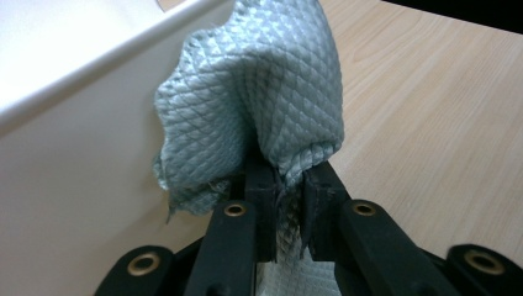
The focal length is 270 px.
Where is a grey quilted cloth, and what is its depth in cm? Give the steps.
Position in the image: (249, 94)
Edges: (163, 147), (339, 147)
Size in the image = 339 - 163 = 176 px
True size ≈ 5.8 cm
Distance from the camera = focal length · true size / size in the image = 270 · 5.8 / 176 = 8.9 cm
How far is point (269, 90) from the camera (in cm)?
8.0
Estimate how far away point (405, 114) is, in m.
0.228
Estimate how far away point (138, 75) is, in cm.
7.8
